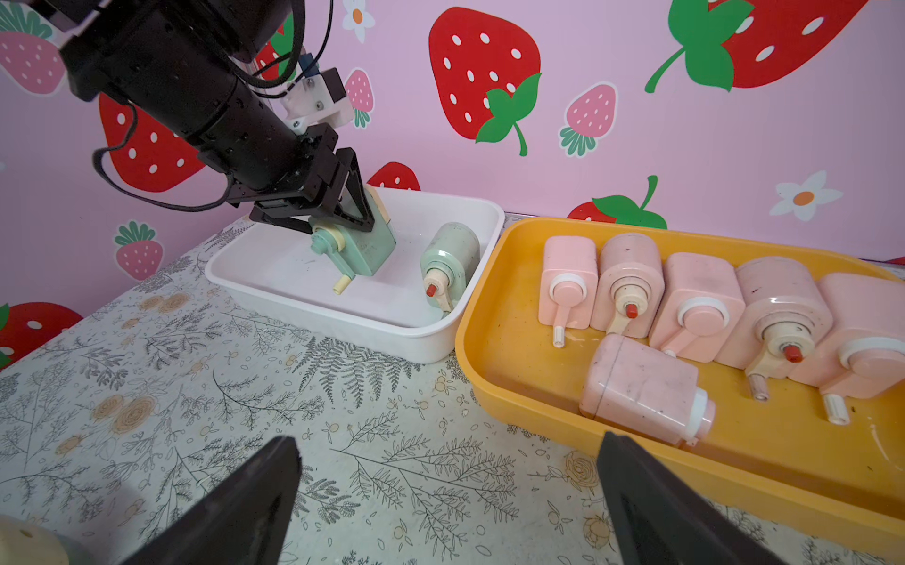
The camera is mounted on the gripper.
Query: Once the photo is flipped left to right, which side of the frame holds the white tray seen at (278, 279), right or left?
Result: right
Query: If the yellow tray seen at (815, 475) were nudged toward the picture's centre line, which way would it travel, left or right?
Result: left
